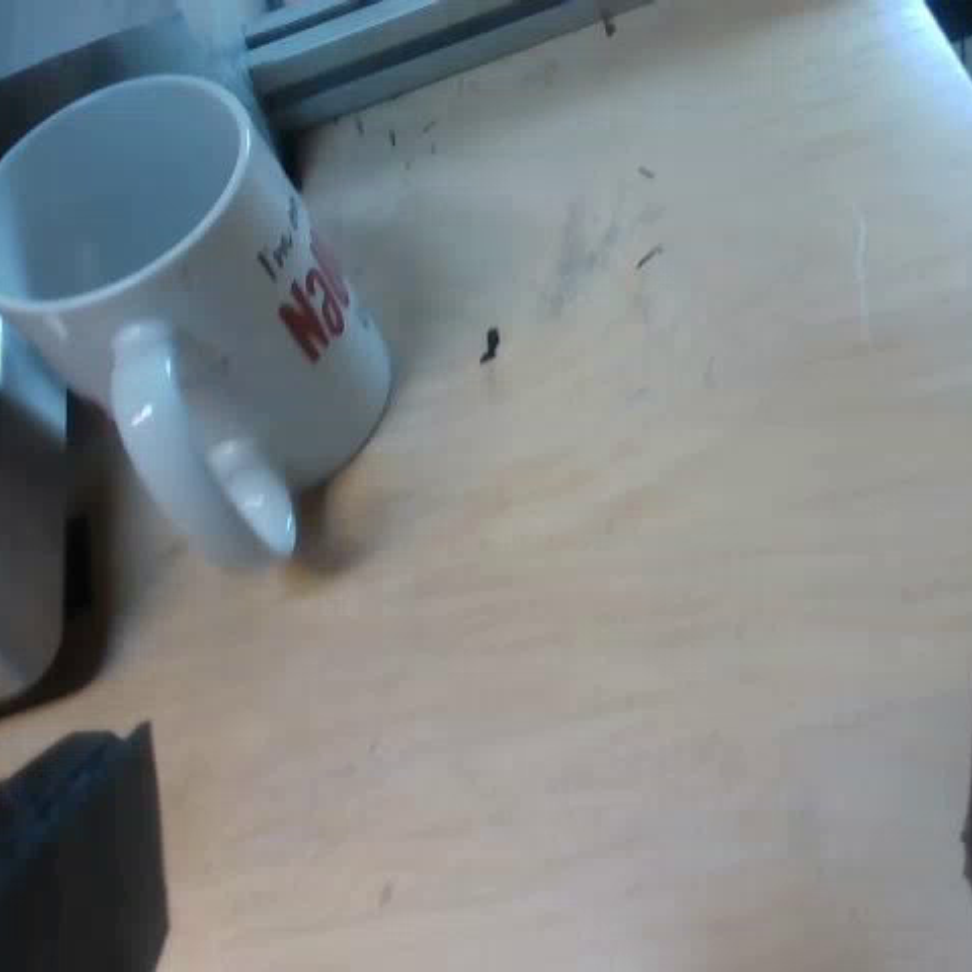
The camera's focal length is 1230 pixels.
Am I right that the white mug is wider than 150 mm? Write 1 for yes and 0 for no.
0

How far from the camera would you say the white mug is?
360 mm.

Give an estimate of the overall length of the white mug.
120 mm.

